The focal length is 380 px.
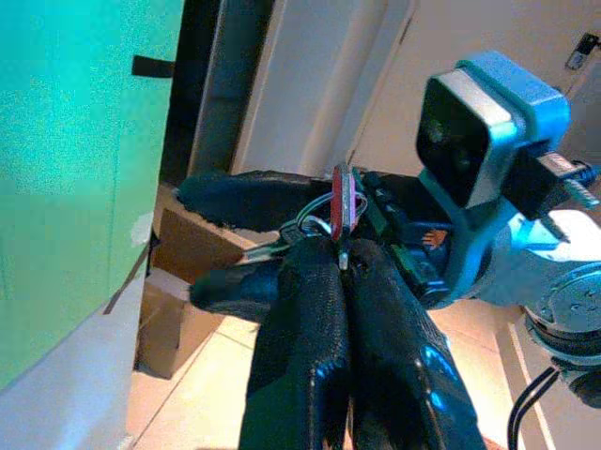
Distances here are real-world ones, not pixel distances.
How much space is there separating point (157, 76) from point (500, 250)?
0.318 meters

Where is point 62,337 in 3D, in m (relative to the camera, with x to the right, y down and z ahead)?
(-0.243, 0.108, 0.384)

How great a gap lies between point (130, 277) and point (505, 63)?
18.20 inches

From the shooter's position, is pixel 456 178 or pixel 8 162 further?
pixel 8 162

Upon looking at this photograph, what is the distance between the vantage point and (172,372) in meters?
0.925

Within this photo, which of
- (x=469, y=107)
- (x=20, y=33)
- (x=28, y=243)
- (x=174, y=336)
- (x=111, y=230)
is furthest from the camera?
(x=174, y=336)

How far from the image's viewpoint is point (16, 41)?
0.685 feet

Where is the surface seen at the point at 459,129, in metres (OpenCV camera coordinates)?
(0.050, -0.032, 0.123)

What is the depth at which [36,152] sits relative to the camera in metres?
0.252

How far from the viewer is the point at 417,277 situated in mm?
128

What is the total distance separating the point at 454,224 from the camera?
14.1 cm

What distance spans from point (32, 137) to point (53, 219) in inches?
2.94

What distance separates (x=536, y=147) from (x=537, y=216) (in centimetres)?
2.1

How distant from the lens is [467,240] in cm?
14.0

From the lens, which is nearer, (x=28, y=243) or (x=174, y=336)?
(x=28, y=243)

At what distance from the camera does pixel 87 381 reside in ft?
1.606

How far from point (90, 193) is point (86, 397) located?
1.098ft

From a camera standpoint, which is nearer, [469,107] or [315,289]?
[315,289]

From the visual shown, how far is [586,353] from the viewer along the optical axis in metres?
0.228

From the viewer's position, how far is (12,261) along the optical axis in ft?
0.892

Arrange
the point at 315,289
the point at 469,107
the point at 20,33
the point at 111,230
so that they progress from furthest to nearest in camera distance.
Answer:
the point at 111,230 > the point at 20,33 > the point at 469,107 > the point at 315,289

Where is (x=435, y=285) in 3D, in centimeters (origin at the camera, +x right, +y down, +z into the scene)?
(4.4, 1.9, 13.0)

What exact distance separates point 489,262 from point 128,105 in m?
0.303
